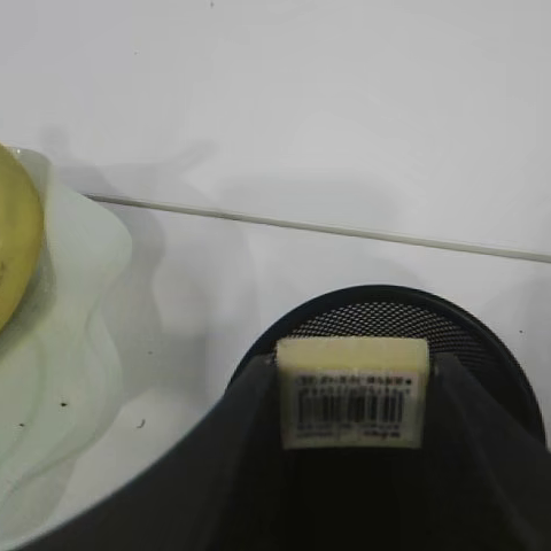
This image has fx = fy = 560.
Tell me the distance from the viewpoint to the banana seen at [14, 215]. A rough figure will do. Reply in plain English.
Seen from the camera, the banana seen at [14, 215] lies at a depth of 26 cm.
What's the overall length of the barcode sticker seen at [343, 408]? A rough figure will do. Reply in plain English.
The physical length of the barcode sticker seen at [343, 408] comes to roughly 3 cm.
